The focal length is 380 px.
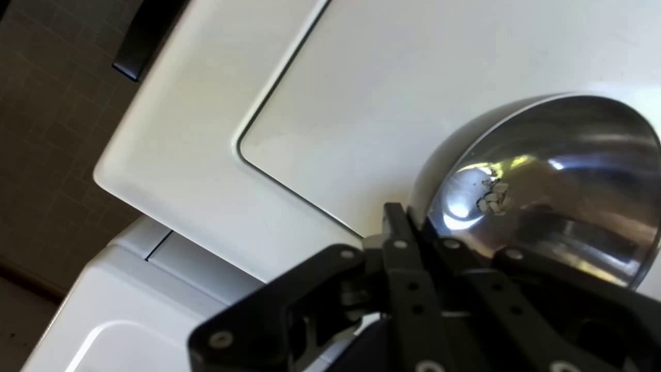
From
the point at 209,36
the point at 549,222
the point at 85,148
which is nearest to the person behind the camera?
the point at 549,222

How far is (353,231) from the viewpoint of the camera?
0.342m

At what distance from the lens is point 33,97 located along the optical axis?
4.002 feet

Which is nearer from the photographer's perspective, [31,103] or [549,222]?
[549,222]

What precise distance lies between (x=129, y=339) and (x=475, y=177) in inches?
13.73

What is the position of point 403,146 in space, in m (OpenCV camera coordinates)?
(0.059, -0.034, 0.316)

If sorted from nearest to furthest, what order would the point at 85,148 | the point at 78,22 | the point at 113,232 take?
the point at 78,22 → the point at 85,148 → the point at 113,232

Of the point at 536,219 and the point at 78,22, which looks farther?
the point at 78,22

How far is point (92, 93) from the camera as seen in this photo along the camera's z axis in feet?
4.010

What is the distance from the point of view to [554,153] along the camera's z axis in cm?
19.7

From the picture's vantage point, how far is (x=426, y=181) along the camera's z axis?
16.1cm

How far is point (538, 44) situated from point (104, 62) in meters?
1.294

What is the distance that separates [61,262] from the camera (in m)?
1.400

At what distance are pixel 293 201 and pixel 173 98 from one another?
127 millimetres

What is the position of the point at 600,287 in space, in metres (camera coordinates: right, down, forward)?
(0.073, 0.027, 0.104)

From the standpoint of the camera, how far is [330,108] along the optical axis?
0.307 metres

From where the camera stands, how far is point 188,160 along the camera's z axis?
1.038ft

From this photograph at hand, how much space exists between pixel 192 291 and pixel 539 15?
39.2cm

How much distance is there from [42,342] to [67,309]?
0.153 feet

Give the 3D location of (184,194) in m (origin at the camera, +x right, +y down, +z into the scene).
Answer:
(-0.127, 0.006, 0.324)

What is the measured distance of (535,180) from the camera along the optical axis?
0.207 m

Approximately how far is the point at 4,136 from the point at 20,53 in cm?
28.1

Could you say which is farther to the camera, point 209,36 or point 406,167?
point 406,167
